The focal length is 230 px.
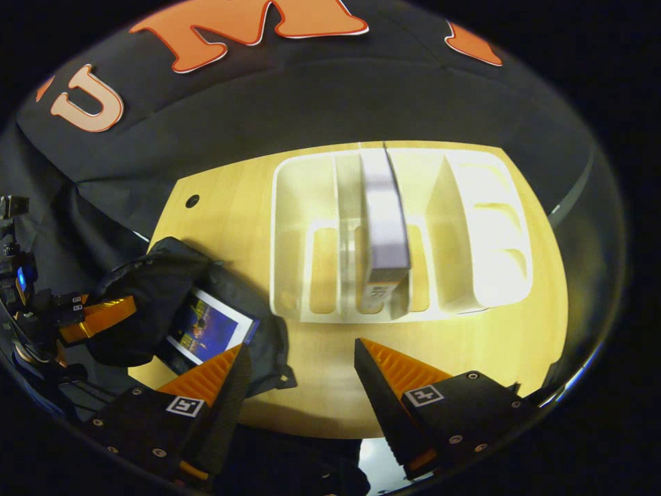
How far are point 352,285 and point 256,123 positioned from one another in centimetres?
46.9

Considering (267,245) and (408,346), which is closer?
(408,346)

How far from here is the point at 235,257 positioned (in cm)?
46.4

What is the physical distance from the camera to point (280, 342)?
35.2 cm

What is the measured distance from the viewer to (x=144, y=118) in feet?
1.030

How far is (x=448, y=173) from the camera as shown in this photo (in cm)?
27.4

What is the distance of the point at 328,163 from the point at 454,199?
0.625ft

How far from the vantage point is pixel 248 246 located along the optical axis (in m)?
0.469

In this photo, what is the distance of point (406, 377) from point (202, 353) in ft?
1.369

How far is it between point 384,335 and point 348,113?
0.519 m

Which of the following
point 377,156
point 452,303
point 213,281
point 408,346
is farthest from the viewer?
point 213,281

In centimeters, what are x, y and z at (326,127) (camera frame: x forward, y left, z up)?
(47.7, -0.4, 33.4)

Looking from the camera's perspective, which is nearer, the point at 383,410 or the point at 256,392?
the point at 383,410

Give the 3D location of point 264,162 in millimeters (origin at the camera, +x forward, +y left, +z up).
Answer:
(587, 184, 287)

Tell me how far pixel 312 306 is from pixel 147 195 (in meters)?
0.879

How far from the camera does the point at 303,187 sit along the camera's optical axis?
35.4cm

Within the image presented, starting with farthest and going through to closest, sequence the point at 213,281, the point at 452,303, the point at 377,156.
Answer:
the point at 213,281
the point at 452,303
the point at 377,156

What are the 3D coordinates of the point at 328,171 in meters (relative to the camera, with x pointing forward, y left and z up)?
(0.320, 0.000, 0.130)

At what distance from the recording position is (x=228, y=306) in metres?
0.373

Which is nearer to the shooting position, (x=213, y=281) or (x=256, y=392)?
(x=256, y=392)

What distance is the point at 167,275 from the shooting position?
0.282 metres

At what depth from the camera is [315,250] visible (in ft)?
1.427

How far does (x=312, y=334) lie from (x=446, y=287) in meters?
0.244
